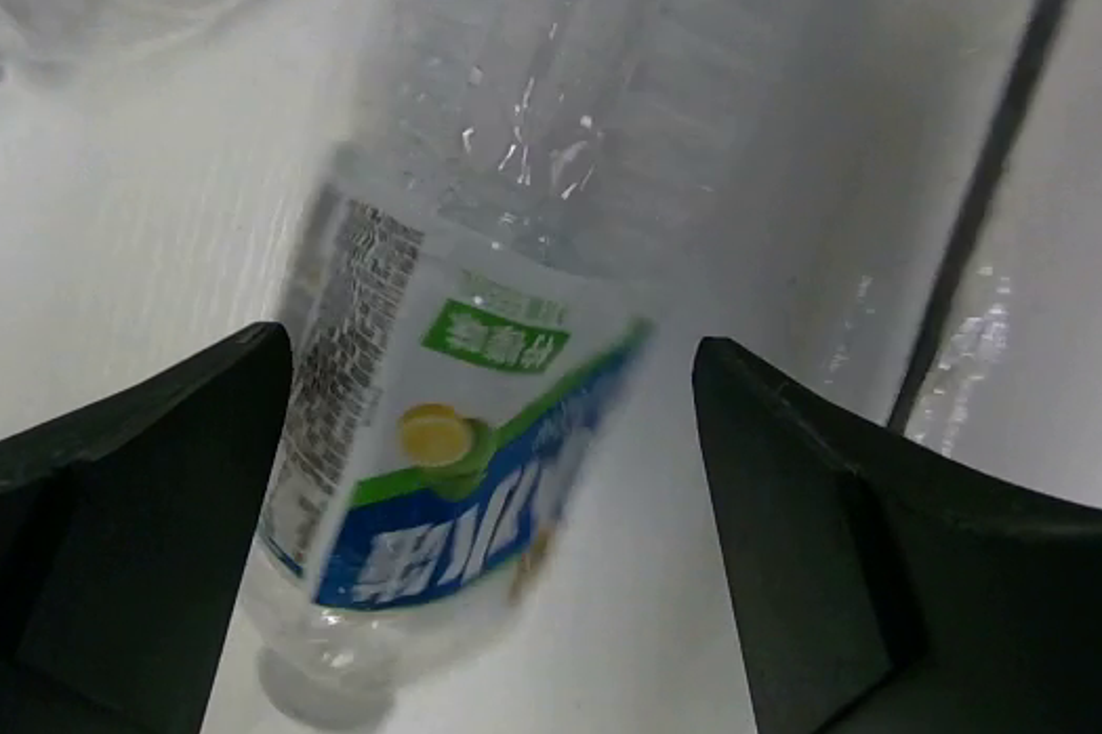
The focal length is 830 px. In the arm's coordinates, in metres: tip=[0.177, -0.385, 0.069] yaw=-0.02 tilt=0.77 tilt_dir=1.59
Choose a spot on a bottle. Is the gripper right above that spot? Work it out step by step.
Bottle: pixel (570, 55)
Going straight down, the gripper lands at: (506, 298)
Error right in the picture ≈ 0.016 m
Error up in the picture ≈ 0.058 m
Picture right, in the arm's axes = (cos(yaw), sin(yaw)) = (cos(-0.02), sin(-0.02)) = (1.000, -0.020)
Picture up, in the arm's axes = (-sin(yaw), cos(yaw)) = (0.020, 1.000)
Move = error right * picture right + error up * picture up = 0.016 * (1.000, -0.020) + 0.058 * (0.020, 1.000) = (0.017, 0.058) m
Target = tip + move = (0.177, -0.385) + (0.017, 0.058) = (0.194, -0.327) m
Length of the move = sqrt(0.017^2 + 0.058^2) = 0.060 m
Lined up (within 0.02 m)? 0.060 >= 0.02, so no
